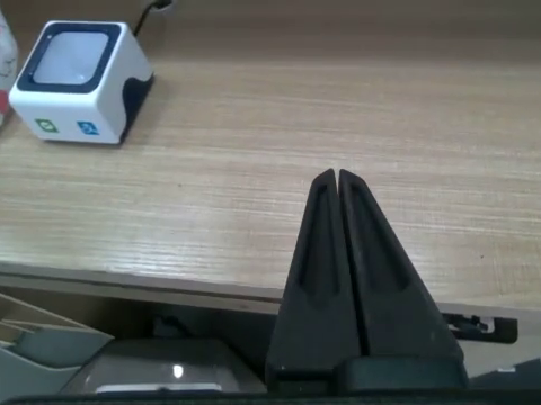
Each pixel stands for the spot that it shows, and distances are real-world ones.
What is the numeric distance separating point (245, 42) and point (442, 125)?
10.45 inches

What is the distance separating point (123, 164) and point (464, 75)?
38.2 centimetres

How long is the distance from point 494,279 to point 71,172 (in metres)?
0.404

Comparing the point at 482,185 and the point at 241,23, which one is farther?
the point at 241,23

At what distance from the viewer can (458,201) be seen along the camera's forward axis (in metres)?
0.319

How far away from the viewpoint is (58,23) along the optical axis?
402mm

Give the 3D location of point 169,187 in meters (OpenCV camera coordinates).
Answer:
(-0.095, -0.015, 0.363)

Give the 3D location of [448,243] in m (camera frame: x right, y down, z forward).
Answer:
(0.151, 0.035, 0.301)

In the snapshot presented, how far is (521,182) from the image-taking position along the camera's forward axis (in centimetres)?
32.1

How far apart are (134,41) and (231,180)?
191 millimetres

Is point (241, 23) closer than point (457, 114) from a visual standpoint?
No

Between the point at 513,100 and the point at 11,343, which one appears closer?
the point at 513,100

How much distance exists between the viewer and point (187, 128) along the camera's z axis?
0.402 metres

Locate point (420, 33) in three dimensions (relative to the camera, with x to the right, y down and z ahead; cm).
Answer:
(19.0, -21.4, 44.7)

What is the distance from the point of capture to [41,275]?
0.358m

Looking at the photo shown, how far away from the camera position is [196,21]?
507 millimetres

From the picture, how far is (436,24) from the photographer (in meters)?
0.454

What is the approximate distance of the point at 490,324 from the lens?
33.7cm

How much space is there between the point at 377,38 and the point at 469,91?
136mm

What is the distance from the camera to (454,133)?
1.172 feet

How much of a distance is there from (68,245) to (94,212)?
0.120 ft

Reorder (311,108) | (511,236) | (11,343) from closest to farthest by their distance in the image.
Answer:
(511,236) < (311,108) < (11,343)

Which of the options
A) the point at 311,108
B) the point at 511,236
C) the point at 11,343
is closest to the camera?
the point at 511,236
